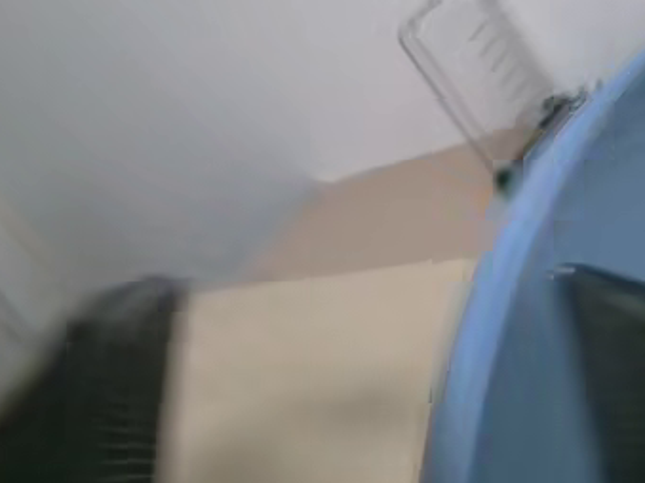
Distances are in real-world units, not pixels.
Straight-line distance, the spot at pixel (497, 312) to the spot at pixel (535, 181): two centimetres.
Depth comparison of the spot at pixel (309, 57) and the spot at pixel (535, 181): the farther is the spot at pixel (309, 57).
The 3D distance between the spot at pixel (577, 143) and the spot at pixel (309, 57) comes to seventy-nine centimetres.
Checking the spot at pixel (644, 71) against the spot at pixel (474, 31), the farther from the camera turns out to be the spot at pixel (474, 31).
